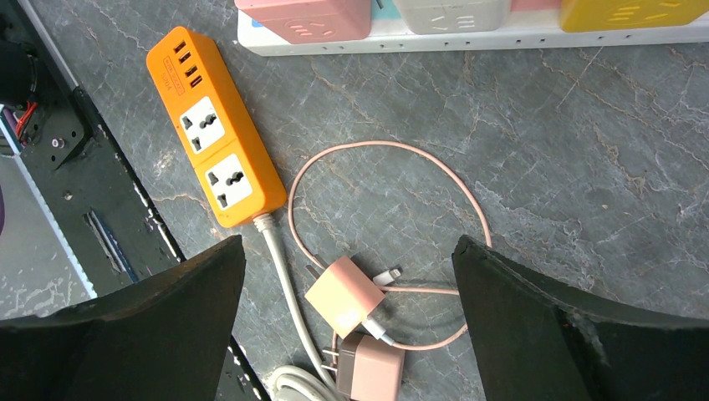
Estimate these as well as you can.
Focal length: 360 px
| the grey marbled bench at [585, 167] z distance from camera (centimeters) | 22 |
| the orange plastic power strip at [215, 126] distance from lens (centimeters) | 27 |
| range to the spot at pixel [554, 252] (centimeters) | 23 |
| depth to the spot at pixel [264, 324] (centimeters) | 31 |
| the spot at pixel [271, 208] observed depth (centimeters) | 28 |
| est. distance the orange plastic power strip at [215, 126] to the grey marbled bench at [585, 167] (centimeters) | 26 |
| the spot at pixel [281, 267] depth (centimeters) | 29 |
